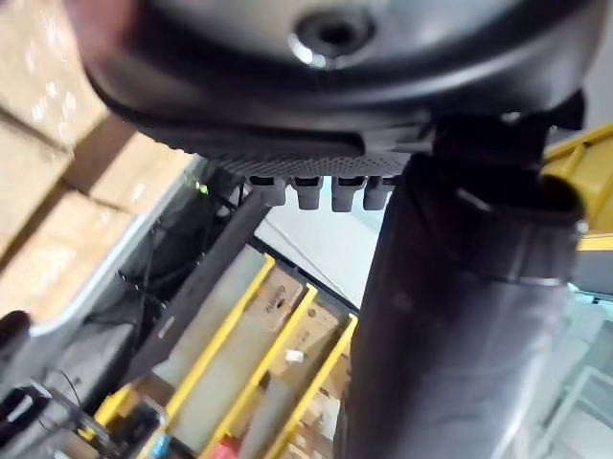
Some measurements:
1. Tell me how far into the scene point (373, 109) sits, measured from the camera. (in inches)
1.8 inches
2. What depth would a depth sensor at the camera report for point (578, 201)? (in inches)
1.7 inches
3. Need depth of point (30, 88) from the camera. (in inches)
11.0 inches
